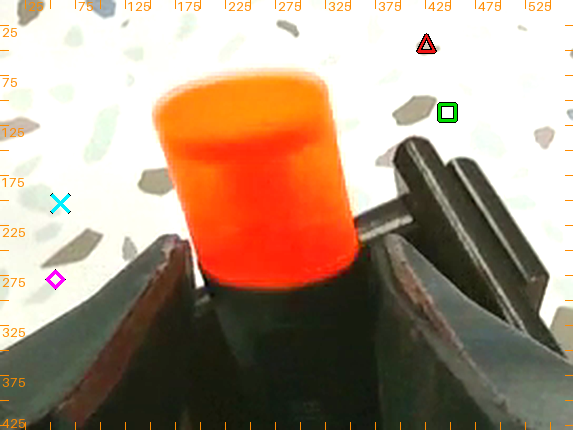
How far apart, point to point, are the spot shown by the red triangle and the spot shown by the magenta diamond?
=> My estimate is 19.0 cm.
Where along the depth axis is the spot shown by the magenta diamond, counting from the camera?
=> Somewhere near 33.7 cm.
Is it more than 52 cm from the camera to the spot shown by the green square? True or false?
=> false
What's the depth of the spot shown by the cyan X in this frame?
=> The spot shown by the cyan X sits about 35.5 cm away.
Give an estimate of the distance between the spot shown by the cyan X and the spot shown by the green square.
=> Best guess: 17.0 cm.
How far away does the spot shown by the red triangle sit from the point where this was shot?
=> 37.0 cm from the camera.
